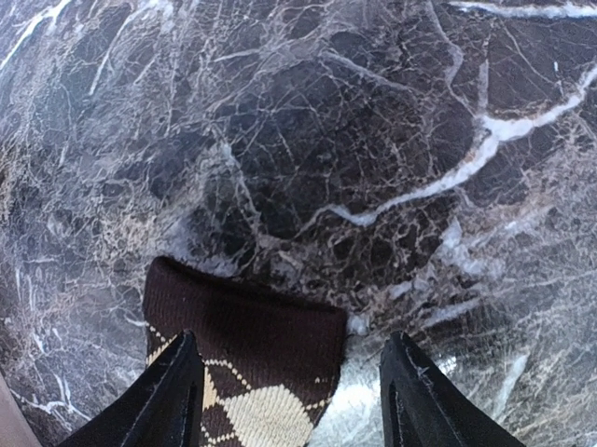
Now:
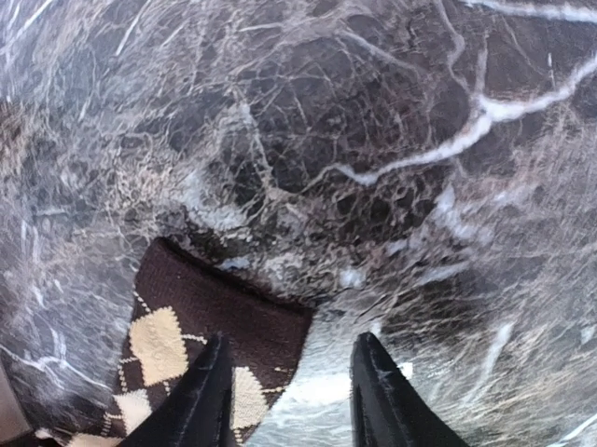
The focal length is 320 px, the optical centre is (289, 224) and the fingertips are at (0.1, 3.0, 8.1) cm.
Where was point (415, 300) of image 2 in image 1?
[424, 342]
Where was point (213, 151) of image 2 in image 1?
[196, 197]
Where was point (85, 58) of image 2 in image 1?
[60, 99]
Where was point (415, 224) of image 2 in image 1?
[420, 264]
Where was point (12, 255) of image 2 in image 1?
[9, 302]
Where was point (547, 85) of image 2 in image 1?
[555, 93]
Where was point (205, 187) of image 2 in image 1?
[192, 236]
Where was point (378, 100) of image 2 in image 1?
[371, 129]
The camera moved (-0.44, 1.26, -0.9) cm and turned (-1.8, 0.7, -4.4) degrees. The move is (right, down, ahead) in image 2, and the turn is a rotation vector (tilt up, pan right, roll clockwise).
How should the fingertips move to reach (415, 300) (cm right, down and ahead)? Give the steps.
Same point in image 1: (424, 342)
Lens distortion: too large to triangulate
Depth by eye: about 10.8 cm
Right of the camera: about 4.6 cm
Down from the camera: about 2.8 cm
Offset = (right, down, depth) - fingertips = (4.6, 2.8, 10.8) - (0.1, 3.0, 8.1) = (4.5, -0.2, 2.7) cm
Would the fingertips close on that exact spot? no
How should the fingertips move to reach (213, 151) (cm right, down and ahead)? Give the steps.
Same point in image 1: (196, 197)
Lens distortion: small
With the camera's turn undone = (196, 197) rotated by (1.8, -0.7, 4.4) degrees = (194, 179)
Shift in y = 179 - 151 = 28 px
Pixels from centre = 179 - 224 = -45 px
Depth = (focal length * move down - pixels from centre * move ahead) / shift = (320 * 1.26 - (-45) * (-0.9)) / 28 = (403.2 - 40.5) / 28 = 362.7 / 28 = 13.0 cm
Right of the camera: about -3.2 cm
Down from the camera: about -3.1 cm
Offset = (right, down, depth) - fingertips = (-3.2, -3.1, 13.0) - (0.1, 3.0, 8.1) = (-3.3, -6.1, 4.9) cm
Would the fingertips close on that exact spot? no
